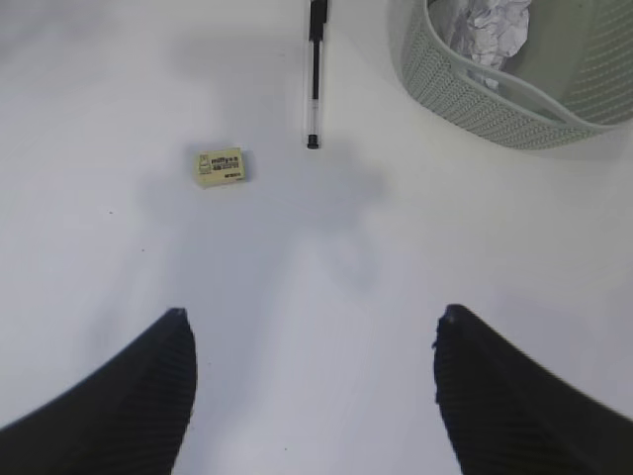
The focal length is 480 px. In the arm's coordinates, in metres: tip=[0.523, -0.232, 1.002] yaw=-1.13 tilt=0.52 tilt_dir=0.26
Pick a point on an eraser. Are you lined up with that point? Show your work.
Eraser: pixel (216, 167)
Where the gripper would land: (276, 283)
Error right in the image ≈ -0.041 m
Error up in the image ≈ 0.078 m
Image right, in the arm's axes = (cos(yaw), sin(yaw)) = (cos(-1.13), sin(-1.13)) = (0.427, -0.904)
Image up, in the arm's axes = (-sin(yaw), cos(yaw)) = (0.904, 0.427)
Move = error right × image right + error up × image up = -0.041 × (0.427, -0.904) + 0.078 × (0.904, 0.427) = (0.053, 0.070) m
New position = tip + move = (0.523, -0.232) + (0.053, 0.070) = (0.576, -0.162) m
Distance to move = √(0.053² + 0.070²) = 0.088 m
Lined up (within 0.02 m)? 0.088 ≥ 0.02, so no
